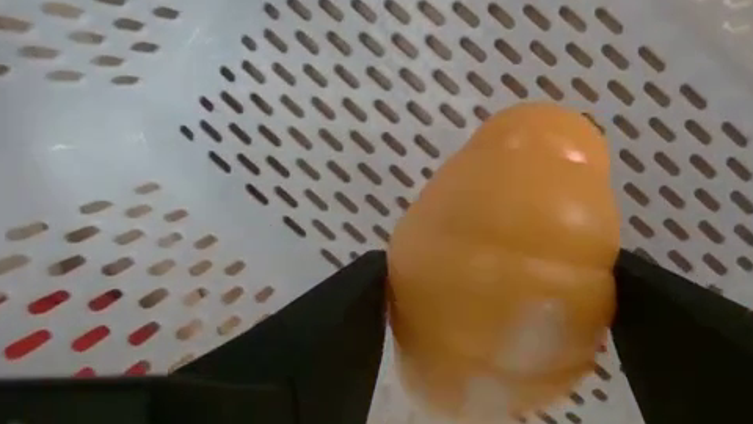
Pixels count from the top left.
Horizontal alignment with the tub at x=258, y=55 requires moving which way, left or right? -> Confirmed: left.
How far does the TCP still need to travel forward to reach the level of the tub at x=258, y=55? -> Roughly 0.048 metres ahead of the tips.
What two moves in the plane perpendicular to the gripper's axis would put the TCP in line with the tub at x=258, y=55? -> It's 0.065 metres left and 0.039 metres up in the gripper's frame.
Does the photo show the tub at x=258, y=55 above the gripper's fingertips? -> Yes.
